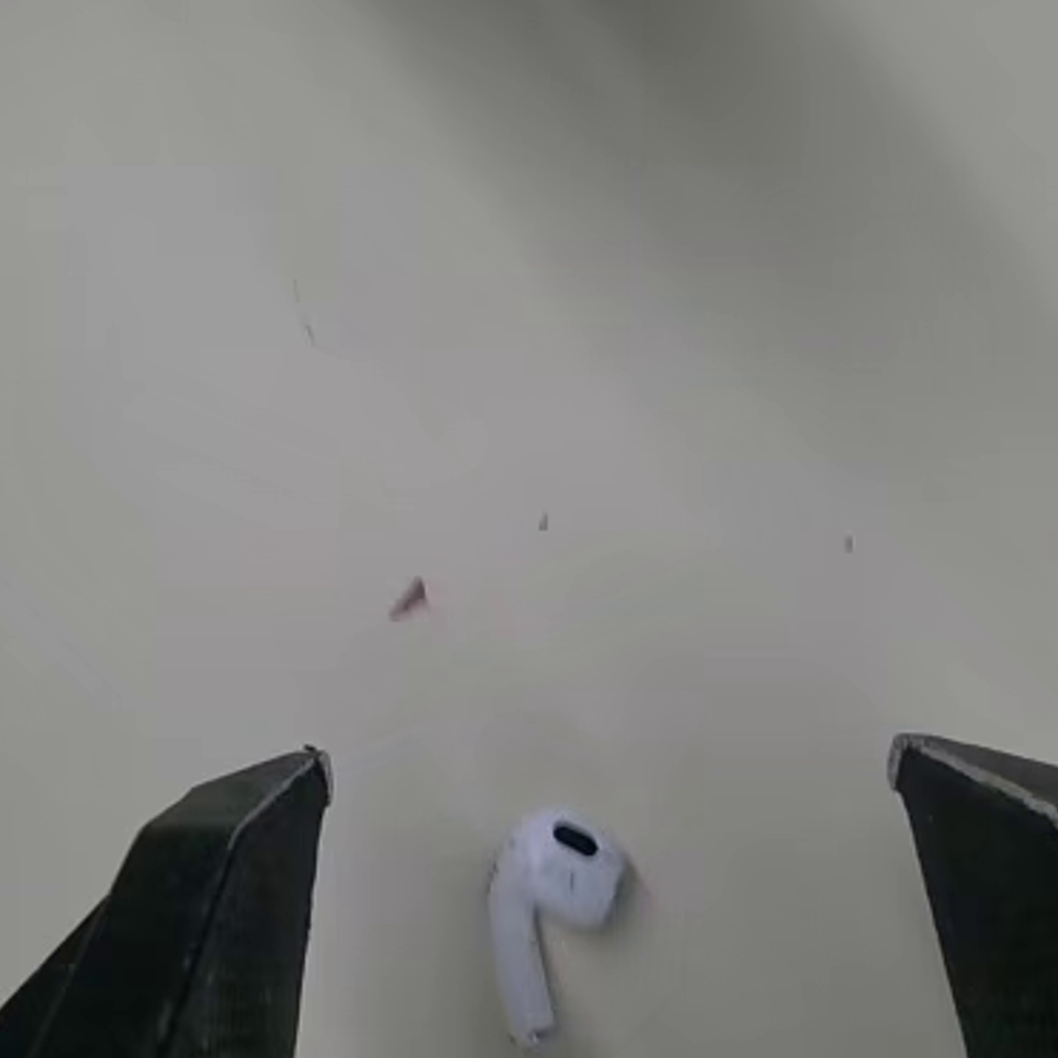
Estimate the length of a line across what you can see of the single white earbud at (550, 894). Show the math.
Physical size: about 2.3 cm
Endpoints: (499, 998), (587, 822)
Size in the image = sqrt((587 - 499)^2 + (998 - 822)^2) = 197 px
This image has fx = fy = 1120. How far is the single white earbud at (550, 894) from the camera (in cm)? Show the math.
Depth = focal length * physical size / size in the image = 1120 * 2.3 / 197 = 13.1 cm
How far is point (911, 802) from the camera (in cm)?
10.2
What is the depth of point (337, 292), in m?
0.162
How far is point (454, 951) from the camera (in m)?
0.132
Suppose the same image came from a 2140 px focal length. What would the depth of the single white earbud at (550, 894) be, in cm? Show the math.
Depth = focal length * physical size / size in the image = 2140 * 2.3 / 197 = 25.0 cm
